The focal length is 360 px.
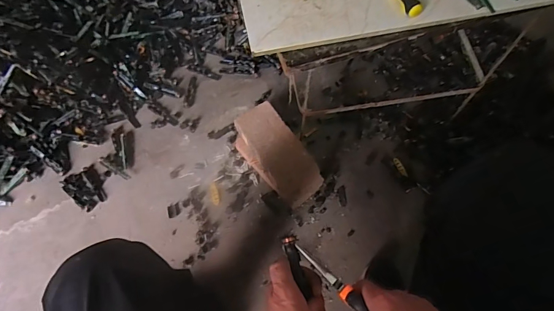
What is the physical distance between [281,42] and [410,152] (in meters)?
0.54

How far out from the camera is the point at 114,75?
36.14 inches

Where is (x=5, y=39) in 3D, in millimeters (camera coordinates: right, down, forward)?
(-629, -268, 823)

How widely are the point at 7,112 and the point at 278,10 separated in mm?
695

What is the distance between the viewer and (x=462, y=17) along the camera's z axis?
512 millimetres

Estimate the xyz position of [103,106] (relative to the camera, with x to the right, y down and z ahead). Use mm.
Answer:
(-445, -126, 917)

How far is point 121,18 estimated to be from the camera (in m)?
0.98

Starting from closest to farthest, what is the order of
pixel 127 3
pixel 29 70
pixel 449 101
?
pixel 29 70 → pixel 449 101 → pixel 127 3

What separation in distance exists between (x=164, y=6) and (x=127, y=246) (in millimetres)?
863

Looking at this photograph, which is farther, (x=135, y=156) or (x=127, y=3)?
(x=127, y=3)

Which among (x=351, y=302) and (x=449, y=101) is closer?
(x=351, y=302)

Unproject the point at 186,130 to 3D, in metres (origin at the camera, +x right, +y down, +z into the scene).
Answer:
(-0.234, -0.063, 0.917)

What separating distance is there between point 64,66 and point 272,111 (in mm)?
517

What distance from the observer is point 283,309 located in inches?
13.84

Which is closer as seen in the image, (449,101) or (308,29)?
(308,29)

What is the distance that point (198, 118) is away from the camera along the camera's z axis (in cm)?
93.4

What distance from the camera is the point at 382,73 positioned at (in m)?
0.97

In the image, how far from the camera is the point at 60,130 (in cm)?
87.6

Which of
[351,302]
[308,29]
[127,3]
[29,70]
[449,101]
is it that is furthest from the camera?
[127,3]

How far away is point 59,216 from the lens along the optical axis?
0.82 meters

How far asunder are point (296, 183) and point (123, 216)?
0.41 metres

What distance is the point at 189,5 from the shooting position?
1.04 metres

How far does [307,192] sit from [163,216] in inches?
13.23
